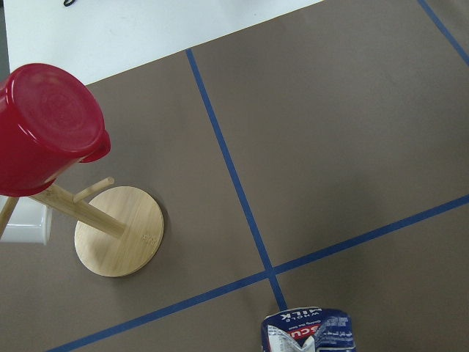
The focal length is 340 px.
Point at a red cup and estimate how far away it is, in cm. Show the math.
Position in the image: (53, 130)
Edges: (55, 67), (55, 178)
Size in pixels = 178 - 67 = 111 px
Actual size ≈ 7.6 cm
Distance from the camera = focal length · actual size / size in pixels = 340 · 7.6 / 111 = 23.3 cm
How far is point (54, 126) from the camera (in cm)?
21.5
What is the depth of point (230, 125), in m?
0.523
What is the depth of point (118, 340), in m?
0.432
